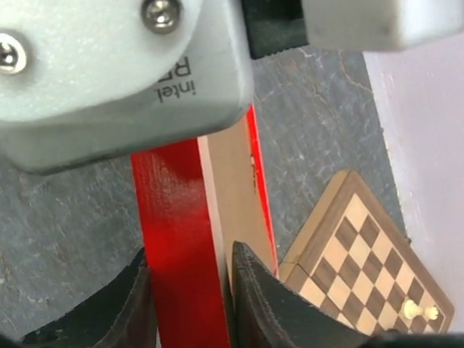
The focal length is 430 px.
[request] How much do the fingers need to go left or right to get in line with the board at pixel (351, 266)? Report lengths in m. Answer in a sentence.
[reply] Lining my fingers up with the board at pixel (351, 266) takes a sideways move of 0.173 meters right.
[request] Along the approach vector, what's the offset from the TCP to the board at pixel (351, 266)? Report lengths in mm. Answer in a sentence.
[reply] The remaining forward travel before the fingers are even with the board at pixel (351, 266) is 175 millimeters.
